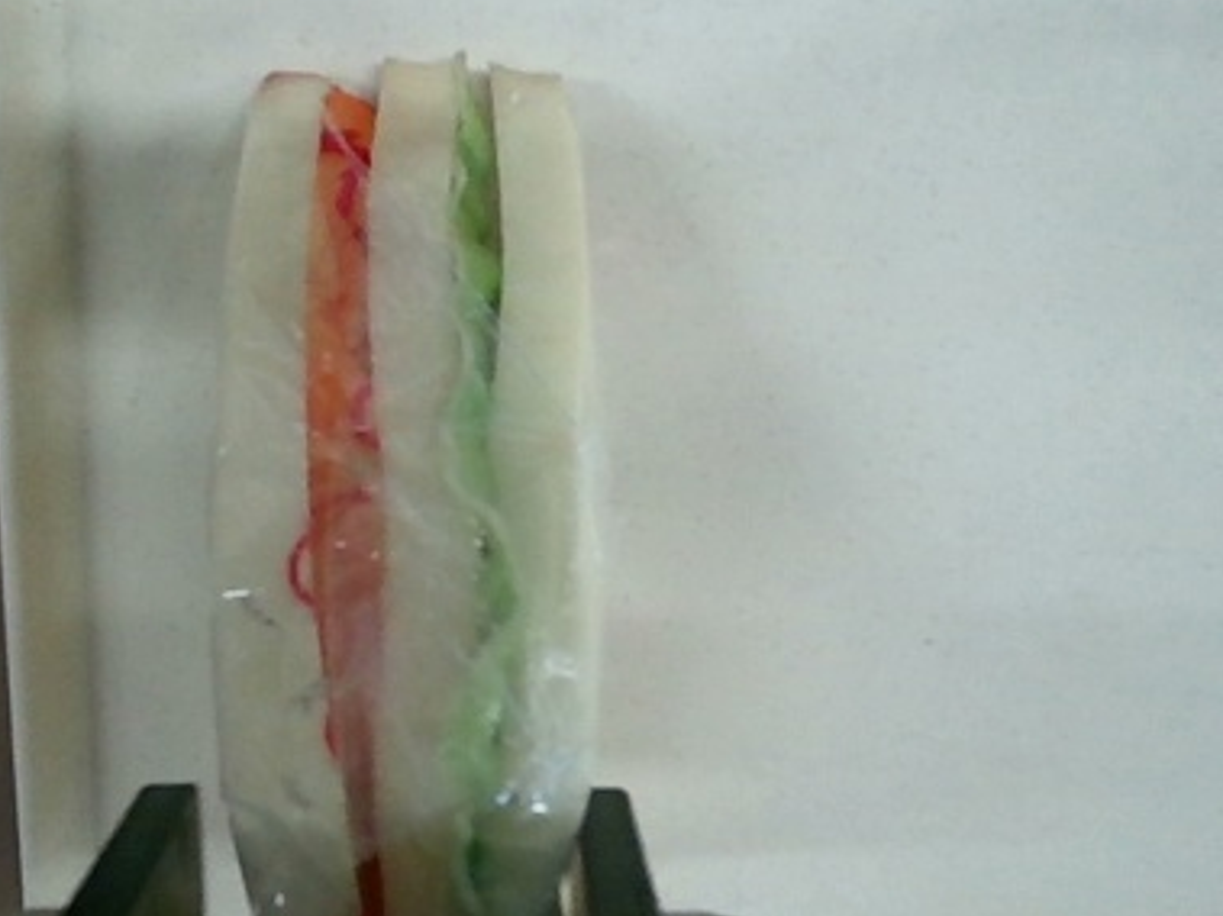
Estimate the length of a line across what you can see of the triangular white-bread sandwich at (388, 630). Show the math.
Real size ≈ 4.1 cm
Opposite edges: (222, 634), (596, 627)
Size in the image = √((596 − 222)² + (634 − 627)²) = 374 px
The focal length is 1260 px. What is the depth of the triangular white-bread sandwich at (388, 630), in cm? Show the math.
Distance = focal length × real size / size in the image = 1260 × 4.1 / 374 = 13.8 cm
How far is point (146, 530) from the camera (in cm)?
22.0
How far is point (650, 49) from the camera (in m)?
0.20
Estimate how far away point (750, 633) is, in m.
0.23
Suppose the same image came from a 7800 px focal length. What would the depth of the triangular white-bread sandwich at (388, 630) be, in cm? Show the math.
Distance = focal length × real size / size in the image = 7800 × 4.1 / 374 = 85.5 cm
